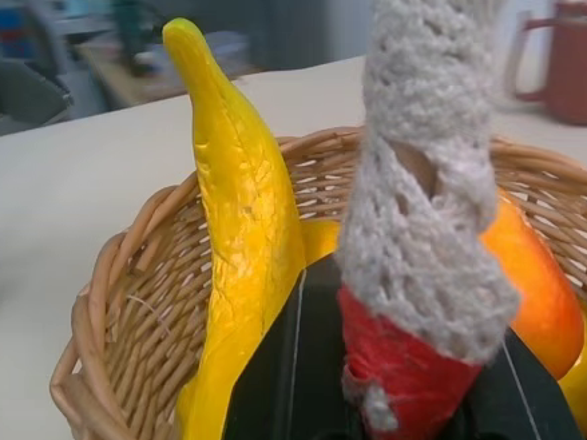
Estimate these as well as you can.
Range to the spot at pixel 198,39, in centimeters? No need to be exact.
Approximately 19 centimeters.
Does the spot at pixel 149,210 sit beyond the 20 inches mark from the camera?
Nope.
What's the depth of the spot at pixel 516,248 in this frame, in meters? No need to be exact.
Approximately 0.16 meters.
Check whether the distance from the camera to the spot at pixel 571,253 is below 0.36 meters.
Yep.
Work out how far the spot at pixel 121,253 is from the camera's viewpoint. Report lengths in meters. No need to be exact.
Approximately 0.20 meters.
